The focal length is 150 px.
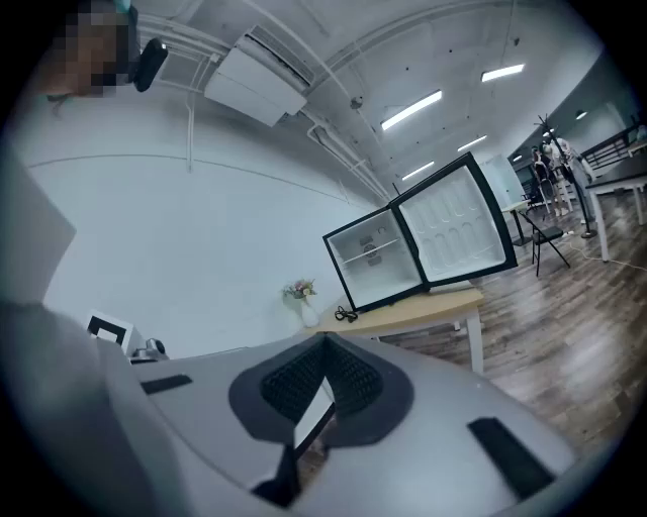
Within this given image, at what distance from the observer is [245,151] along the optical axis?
1.280m

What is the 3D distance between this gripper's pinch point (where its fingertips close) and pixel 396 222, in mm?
753

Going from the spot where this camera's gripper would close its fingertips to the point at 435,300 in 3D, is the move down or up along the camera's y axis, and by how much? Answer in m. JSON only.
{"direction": "down", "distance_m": 0.123}

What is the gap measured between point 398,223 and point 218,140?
173.6 cm

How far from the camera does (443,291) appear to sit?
23.42 inches

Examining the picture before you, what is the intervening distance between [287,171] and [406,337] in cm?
247.7

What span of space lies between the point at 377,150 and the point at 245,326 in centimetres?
494.4

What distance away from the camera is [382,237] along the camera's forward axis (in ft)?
3.094

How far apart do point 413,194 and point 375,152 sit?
437.2 centimetres

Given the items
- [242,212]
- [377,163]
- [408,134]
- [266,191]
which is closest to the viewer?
[242,212]

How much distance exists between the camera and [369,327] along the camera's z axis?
63.1cm

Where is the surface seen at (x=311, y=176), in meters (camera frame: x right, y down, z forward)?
(-0.241, -1.281, 2.163)

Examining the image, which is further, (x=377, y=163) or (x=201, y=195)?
(x=377, y=163)

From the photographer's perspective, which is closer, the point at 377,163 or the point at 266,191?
the point at 266,191

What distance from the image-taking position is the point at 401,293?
738 mm

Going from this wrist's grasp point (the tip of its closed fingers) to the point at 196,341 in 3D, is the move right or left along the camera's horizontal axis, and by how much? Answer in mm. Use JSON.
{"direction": "left", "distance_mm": 633}

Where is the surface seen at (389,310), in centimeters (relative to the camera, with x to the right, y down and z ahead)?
(30.6, 25.3, 70.1)

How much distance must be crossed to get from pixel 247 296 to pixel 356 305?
653mm

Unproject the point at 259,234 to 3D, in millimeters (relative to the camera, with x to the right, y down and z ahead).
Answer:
(-522, -189, 1099)

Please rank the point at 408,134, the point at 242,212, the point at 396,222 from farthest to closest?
the point at 408,134 → the point at 242,212 → the point at 396,222

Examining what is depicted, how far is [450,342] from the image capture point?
3.699 ft

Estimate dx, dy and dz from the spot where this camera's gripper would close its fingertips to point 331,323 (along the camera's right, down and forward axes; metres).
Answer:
(0.028, 0.333, 0.767)

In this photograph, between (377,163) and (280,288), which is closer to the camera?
(280,288)

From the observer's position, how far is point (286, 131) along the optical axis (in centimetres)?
211.4

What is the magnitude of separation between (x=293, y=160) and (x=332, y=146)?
0.698m

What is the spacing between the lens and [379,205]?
4791 mm

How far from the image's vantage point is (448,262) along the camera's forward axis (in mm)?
556
